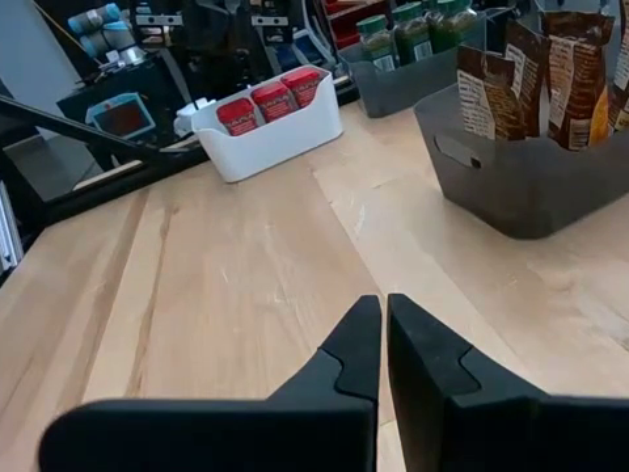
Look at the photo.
What's the distance between the red-lidded spice container seen at (x=237, y=113) and the white tray seen at (x=243, y=155)? I need it in m.
Answer:
0.054 m.
How wide does the red-lidded spice container seen at (x=237, y=113) measure? I need it in m.
Answer:
0.045 m.
Of the dark bin seen at (x=531, y=185) and the red-lidded spice container seen at (x=237, y=113), which is a longer way from the camera?
Answer:
The red-lidded spice container.
